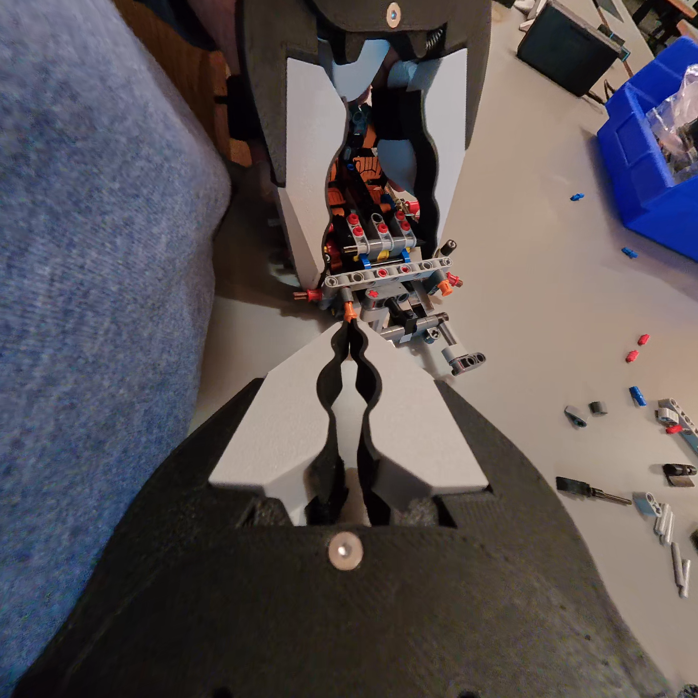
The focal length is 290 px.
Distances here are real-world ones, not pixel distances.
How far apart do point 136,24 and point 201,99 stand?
3.50 inches

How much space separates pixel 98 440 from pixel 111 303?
31 millimetres

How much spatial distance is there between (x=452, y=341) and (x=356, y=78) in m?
0.138

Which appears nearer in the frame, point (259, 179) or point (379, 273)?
point (379, 273)

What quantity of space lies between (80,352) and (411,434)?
7.4 cm

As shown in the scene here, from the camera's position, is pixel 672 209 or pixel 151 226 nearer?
pixel 151 226

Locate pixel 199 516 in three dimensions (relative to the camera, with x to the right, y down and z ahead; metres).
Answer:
(-0.029, 0.033, 0.058)

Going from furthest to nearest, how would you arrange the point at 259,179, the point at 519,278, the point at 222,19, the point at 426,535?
1. the point at 519,278
2. the point at 259,179
3. the point at 222,19
4. the point at 426,535

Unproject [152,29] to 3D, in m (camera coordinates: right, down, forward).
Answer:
(-0.246, -0.398, 0.365)

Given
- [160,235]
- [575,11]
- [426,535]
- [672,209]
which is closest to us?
[426,535]

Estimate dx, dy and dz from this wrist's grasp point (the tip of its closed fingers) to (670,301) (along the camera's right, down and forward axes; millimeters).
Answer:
(343, -36, 160)

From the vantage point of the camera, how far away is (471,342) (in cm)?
20.6

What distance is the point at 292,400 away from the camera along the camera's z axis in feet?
0.279

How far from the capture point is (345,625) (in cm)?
4.2

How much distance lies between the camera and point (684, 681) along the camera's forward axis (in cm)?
16.2

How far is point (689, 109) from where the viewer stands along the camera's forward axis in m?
0.322

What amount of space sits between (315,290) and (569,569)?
144 mm

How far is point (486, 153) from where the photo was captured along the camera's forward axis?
1.007 ft

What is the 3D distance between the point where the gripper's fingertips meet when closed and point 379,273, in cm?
3.7

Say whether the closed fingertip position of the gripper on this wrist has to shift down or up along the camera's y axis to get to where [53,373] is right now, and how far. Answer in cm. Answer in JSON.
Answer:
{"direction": "down", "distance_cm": 1.9}

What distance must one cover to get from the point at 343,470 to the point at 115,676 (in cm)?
11.6

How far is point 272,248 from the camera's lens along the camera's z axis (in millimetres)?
183

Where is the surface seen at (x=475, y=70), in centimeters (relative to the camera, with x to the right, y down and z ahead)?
(5.7, -12.5, 13.1)

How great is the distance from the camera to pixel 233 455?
0.069 meters

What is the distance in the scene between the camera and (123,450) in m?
0.074

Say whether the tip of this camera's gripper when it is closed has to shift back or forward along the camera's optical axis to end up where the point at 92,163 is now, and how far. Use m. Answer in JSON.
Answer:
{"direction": "back", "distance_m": 0.098}
